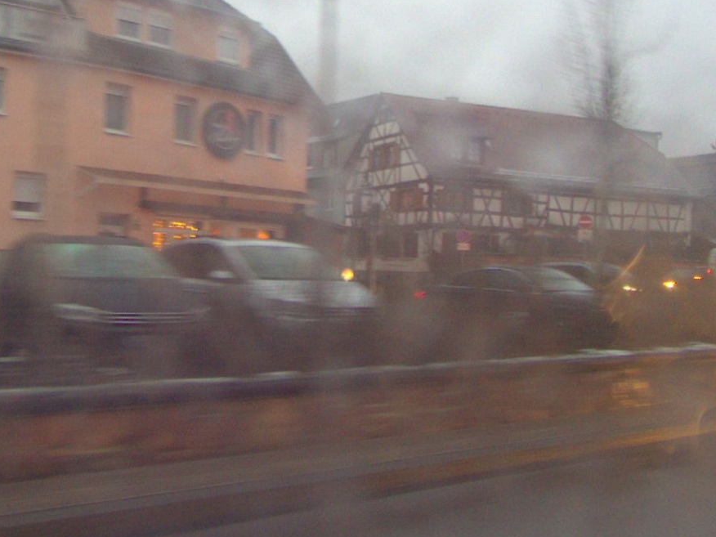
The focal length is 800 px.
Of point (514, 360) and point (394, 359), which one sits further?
point (514, 360)

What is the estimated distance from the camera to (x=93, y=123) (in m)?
21.8

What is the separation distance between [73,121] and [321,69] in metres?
14.7

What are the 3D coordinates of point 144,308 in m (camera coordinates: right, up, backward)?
(-1.67, -0.31, -6.11)

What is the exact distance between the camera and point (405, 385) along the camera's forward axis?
21.8ft

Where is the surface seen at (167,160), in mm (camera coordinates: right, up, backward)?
(-5756, 3132, -23724)

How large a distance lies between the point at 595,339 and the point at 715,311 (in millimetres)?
2687

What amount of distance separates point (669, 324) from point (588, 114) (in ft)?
8.68

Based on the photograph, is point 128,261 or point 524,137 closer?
point 128,261

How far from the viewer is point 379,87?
4653cm

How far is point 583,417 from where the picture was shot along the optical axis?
26.2 feet

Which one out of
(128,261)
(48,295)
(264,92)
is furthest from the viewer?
(264,92)

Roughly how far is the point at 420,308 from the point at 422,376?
1.42 m

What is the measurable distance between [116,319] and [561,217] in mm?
43079

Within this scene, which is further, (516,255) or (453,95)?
(453,95)

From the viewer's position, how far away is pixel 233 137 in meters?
25.4

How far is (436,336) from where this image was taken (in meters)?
7.97

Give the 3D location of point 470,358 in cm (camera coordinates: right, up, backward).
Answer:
(96, -77, -751)

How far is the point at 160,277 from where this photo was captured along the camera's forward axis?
19.7 feet

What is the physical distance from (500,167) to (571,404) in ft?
124

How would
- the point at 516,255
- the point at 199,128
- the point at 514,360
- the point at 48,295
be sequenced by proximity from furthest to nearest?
the point at 199,128 > the point at 516,255 > the point at 514,360 > the point at 48,295

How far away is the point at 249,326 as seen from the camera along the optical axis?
6465 mm

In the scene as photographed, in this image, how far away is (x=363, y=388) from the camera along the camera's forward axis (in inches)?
250
